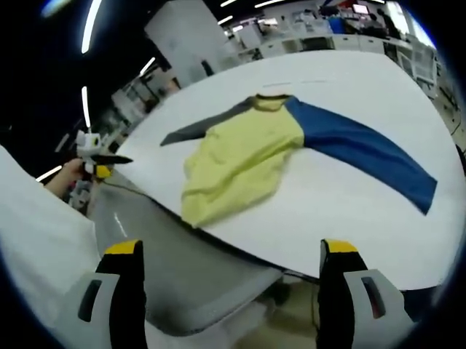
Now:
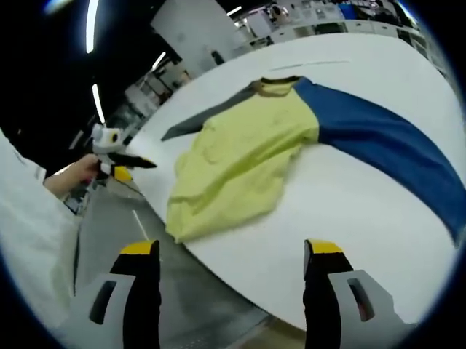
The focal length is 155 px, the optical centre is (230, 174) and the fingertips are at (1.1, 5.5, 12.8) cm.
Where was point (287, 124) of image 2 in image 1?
[280, 134]
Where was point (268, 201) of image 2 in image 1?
[270, 188]
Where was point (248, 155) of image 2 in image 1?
[251, 157]
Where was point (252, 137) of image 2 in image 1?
[252, 143]
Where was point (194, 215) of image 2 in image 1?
[210, 203]
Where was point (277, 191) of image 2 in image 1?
[276, 181]
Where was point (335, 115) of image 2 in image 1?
[317, 127]
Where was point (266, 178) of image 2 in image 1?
[267, 172]
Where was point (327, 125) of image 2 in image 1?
[310, 134]
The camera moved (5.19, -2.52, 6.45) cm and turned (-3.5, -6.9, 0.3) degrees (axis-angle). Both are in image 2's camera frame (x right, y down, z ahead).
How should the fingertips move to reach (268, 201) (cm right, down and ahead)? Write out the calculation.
Match in image 1: (270, 188)
Lens distortion: small
Corrected for the turn = (270, 188) rotated by (3.5, 6.9, -0.3) degrees = (291, 179)
Shift in x = 291 - 268 = 23 px
Pixels from centre = 291 - 230 = 61 px
Depth = (focal length * move right - pixels from centre * move ahead) / shift = (155 * 5.19 - 61 * 6.45) / 23 = (804.45 - 393.45) / 23 = 411 / 23 = 17.9 cm
Right of the camera = (x - centre x) * depth / focal length = (268 - 230) * 17.9 / 155 = 4.4 cm
Down from the camera = (y - centre y) * depth / focal length = (201 - 174) * 17.9 / 155 = 3.1 cm
From the fingertips = (right, down, depth) - fingertips = (4.4, 3.1, 17.9) - (1.1, 5.5, 12.8) = (3.3, -2.4, 5.1) cm
Would the fingertips close on that exact spot? no
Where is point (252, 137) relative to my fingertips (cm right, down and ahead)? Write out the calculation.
Match in image 1: (252, 143)
Lens distortion: small
Corrected for the turn = (252, 143) rotated by (3.5, 6.9, -0.3) degrees = (272, 132)
Shift in x = 272 - 252 = 20 px
Pixels from centre = 272 - 230 = 42 px
Depth = (focal length * move right - pixels from centre * move ahead) / shift = (155 * 5.19 - 42 * 6.45) / 20 = (804.45 - 270.9) / 20 = 533.55 / 20 = 26.7 cm
Right of the camera ≈ 3.8 cm
Down from the camera ≈ -6.6 cm
From the fingertips = (right, down, depth) - fingertips = (3.8, -6.6, 26.7) - (1.1, 5.5, 12.8) = (2.7, -12.1, 13.9) cm
Would the fingertips close on that exact spot? no
